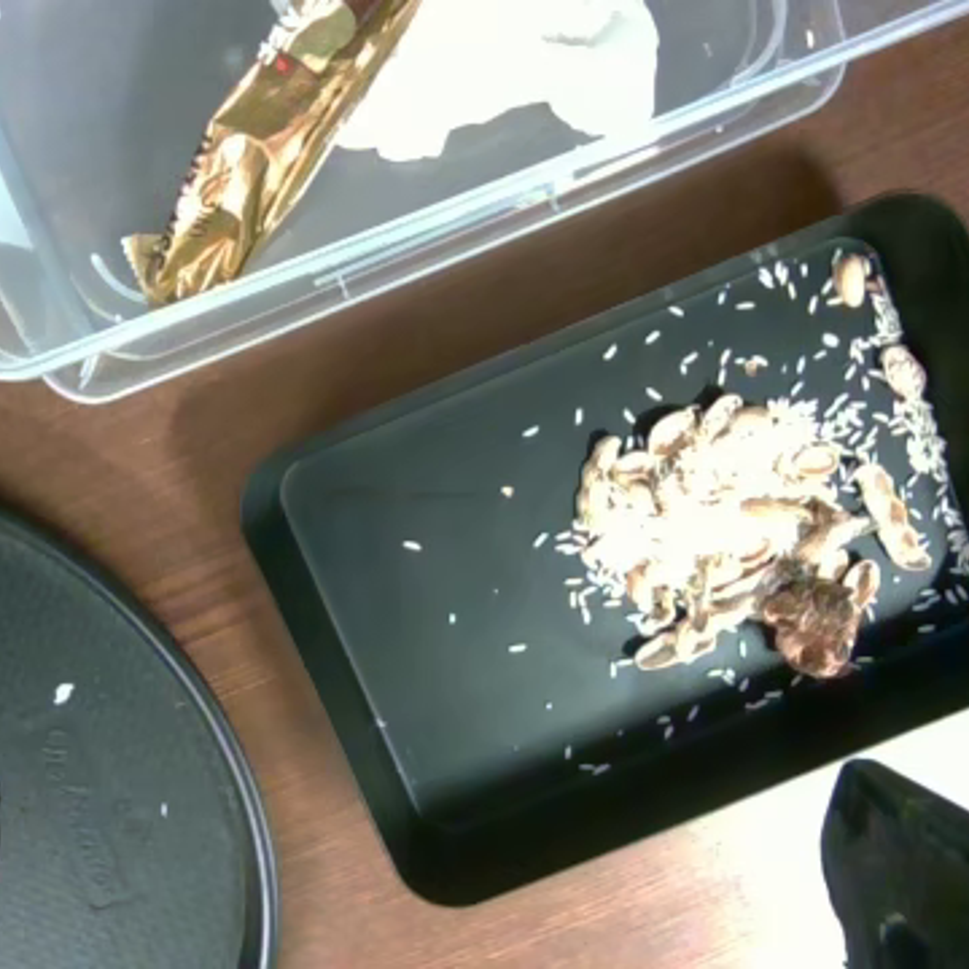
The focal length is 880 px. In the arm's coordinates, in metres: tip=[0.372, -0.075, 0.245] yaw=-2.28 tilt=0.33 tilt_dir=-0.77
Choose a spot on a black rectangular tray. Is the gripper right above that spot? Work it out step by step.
Black rectangular tray: pixel (415, 569)
Where the gripper would land: (393, 505)
Gap right in the picture ≈ 0.009 m
Gap up in the picture ≈ -0.026 m
Picture right, in the arm's axes = (cos(yaw), sin(yaw)) = (cos(-2.28), sin(-2.28)) = (-0.651, -0.759)
Picture up, in the arm's axes = (-sin(yaw), cos(yaw)) = (0.759, -0.651)
Move = gap right × picture right + gap up × picture up = 0.009 × (-0.651, -0.759) + (-0.026) × (0.759, -0.651) = (-0.026, 0.010) m
Goal = tip + move = (0.372, -0.075) + (-0.026, 0.010) = (0.346, -0.065) m
Length of the move = √((-0.026)² + 0.010²) = 0.028 m
Lined up (within 0.02 m)? 0.028 ≥ 0.02, so no
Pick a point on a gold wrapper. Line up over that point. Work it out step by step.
Gold wrapper: pixel (270, 133)
Where the gripper would land: (393, 505)
Gap right in the picture ≈ -0.041 m
Gap up in the picture ≈ 0.128 m
Picture right, in the arm's axes = (cos(yaw), sin(yaw)) = (cos(-2.28), sin(-2.28)) = (-0.651, -0.759)
Picture up, in the arm's axes = (-sin(yaw), cos(yaw)) = (0.759, -0.651)
Move = gap right × picture right + gap up × picture up = -0.041 × (-0.651, -0.759) + 0.128 × (0.759, -0.651) = (0.124, -0.052) m
Goal = tip + move = (0.372, -0.075) + (0.124, -0.052) = (0.496, -0.127) m
Length of the move = √(0.124² + (-0.052)²) = 0.134 m
Lined up already (within 0.02 m)? 0.134 ≥ 0.02, so no
